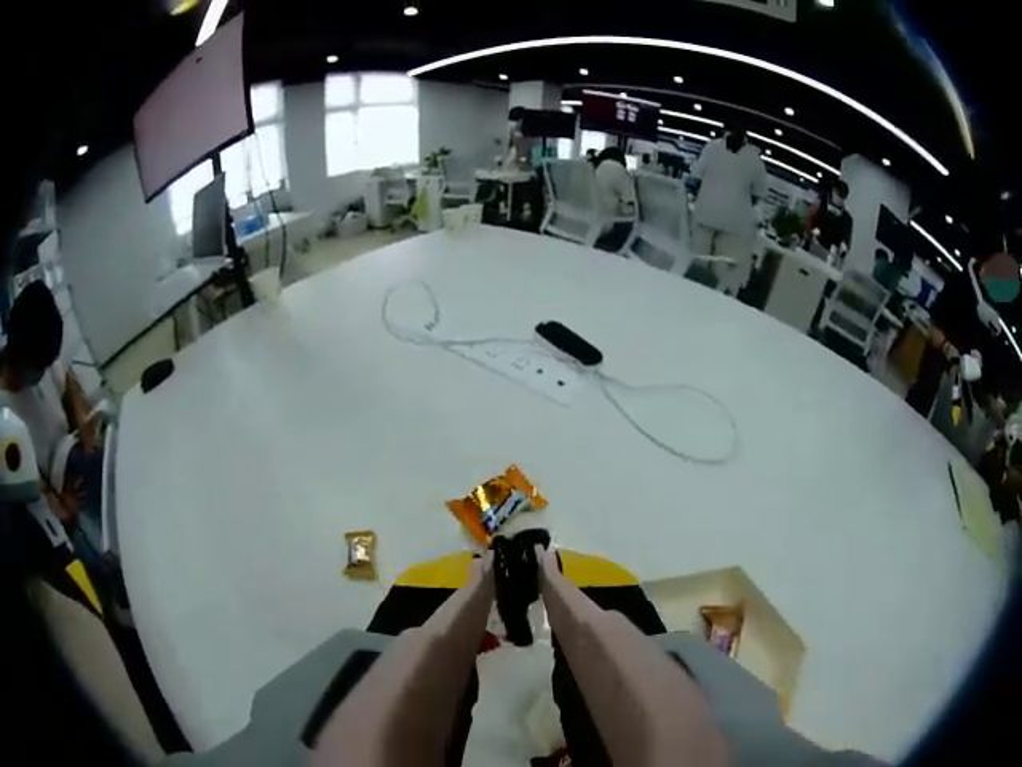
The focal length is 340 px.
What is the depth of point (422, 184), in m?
3.32
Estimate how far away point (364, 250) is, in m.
3.30
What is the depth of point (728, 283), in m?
1.38
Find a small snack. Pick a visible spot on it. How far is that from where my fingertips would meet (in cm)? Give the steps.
Where the fingertips would meet: at (544, 534), depth ~ 12.8 cm
Small snack: at (508, 494), depth ~ 14.4 cm
Ahead = object depth - fingertip depth = 14.4 - 12.8 = 1.6 cm
Right of the fingertips ~ -1.5 cm
Down from the fingertips ~ -1.2 cm
Total distance = sqrt(ahead**2 + right**2 + down**2) = sqrt(1.6**2 + (-1.5)**2 + (-1.2)**2) = 2.5 cm
